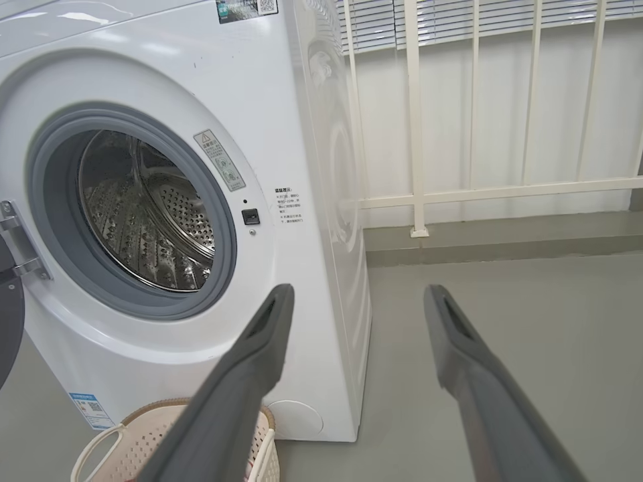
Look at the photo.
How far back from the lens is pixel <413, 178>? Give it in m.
1.333
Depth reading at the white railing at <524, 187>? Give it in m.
1.293
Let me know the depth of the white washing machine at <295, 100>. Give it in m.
0.408
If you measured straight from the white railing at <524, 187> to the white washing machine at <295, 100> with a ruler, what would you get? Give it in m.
1.228
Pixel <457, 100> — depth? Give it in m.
1.319
